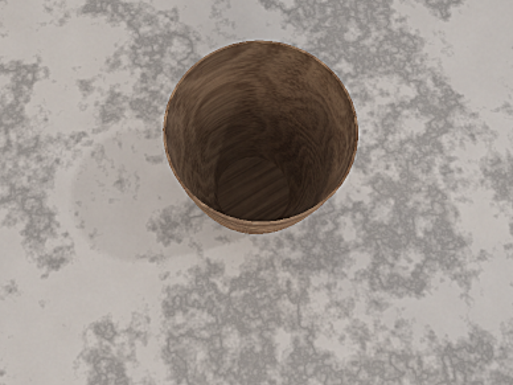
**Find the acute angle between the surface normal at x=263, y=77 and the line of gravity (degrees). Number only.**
87

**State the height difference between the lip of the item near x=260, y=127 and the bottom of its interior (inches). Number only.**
5.5

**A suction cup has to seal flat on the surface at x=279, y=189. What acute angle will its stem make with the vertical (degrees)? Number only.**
0

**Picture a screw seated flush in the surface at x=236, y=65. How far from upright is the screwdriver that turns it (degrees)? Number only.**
88

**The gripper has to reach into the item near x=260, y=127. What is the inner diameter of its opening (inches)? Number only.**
3.7

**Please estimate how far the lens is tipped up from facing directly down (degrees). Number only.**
13

